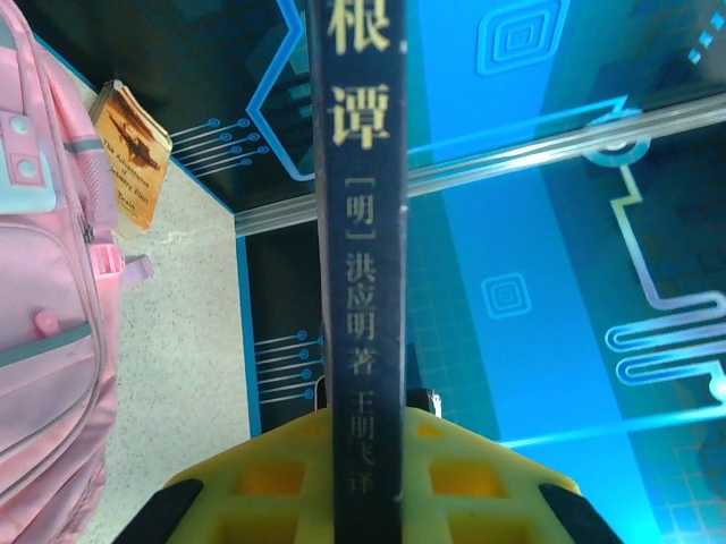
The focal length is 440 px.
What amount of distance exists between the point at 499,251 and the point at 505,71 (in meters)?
0.307

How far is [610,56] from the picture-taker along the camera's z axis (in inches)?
25.79

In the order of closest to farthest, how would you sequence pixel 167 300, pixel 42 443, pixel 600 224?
pixel 42 443 → pixel 167 300 → pixel 600 224

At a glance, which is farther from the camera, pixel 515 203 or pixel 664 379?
pixel 515 203

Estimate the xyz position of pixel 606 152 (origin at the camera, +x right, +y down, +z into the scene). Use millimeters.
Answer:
(457, -223, 822)

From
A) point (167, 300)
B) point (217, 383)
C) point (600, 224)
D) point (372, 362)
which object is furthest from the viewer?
point (600, 224)

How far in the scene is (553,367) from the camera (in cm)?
73.4

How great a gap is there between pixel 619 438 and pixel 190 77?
2.682ft

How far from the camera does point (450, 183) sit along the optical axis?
2.837ft

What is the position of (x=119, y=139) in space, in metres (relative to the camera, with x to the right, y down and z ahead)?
(-0.291, -0.157, 0.523)

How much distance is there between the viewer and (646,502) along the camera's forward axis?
65.8 centimetres

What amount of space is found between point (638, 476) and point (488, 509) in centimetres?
78.7

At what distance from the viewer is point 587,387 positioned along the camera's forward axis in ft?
2.344

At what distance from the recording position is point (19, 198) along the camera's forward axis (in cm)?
32.7

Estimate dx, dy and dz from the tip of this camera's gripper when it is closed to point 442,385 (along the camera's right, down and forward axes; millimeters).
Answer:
(137, 164, 671)

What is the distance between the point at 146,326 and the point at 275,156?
362mm

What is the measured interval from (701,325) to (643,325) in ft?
0.276

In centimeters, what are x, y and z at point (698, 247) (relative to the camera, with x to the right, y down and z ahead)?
(56.6, -4.0, 73.8)

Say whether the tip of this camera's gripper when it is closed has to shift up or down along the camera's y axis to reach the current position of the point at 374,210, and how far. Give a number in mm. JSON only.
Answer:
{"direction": "up", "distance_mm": 41}

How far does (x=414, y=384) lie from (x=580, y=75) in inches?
22.46

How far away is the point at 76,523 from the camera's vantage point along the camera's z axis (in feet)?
1.007

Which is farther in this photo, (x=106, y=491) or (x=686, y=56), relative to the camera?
(x=686, y=56)

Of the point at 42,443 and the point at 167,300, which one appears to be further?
the point at 167,300

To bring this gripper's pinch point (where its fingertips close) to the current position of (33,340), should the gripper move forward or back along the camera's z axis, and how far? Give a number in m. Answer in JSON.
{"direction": "forward", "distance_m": 0.221}

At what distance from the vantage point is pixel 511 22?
56.9 centimetres

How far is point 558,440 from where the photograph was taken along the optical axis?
70.2 centimetres

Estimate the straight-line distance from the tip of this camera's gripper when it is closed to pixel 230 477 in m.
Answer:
0.036
